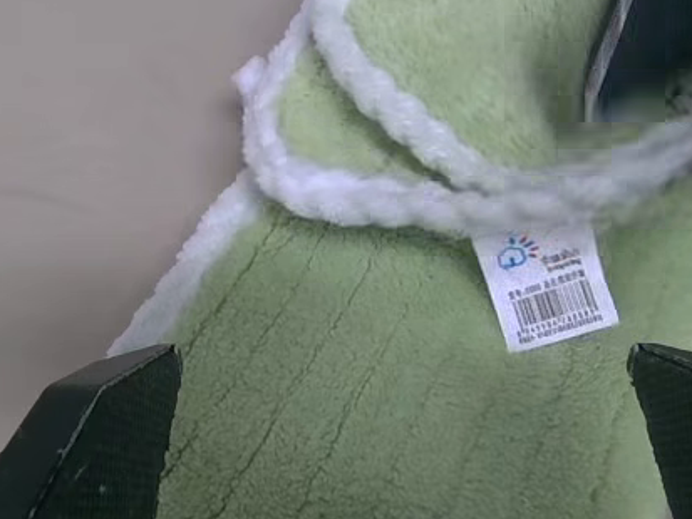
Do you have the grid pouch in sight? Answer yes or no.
No

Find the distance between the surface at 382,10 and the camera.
~155 millimeters

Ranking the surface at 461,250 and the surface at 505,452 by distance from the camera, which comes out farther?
The surface at 461,250

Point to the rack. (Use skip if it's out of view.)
skip

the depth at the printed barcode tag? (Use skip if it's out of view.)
~140 millimeters

